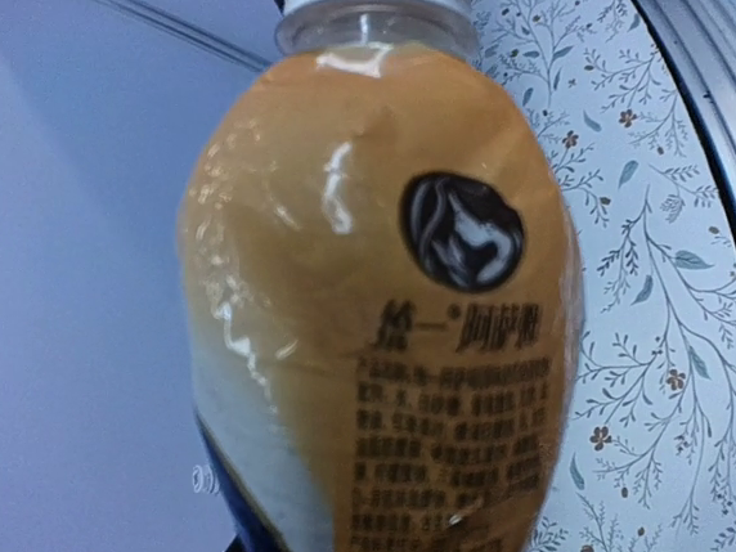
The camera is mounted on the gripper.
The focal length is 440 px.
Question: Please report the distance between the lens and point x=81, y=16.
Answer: Somewhere near 64.9 cm.

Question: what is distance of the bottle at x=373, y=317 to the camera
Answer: Estimated at 3.9 cm.

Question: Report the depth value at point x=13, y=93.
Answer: 54.0 cm.

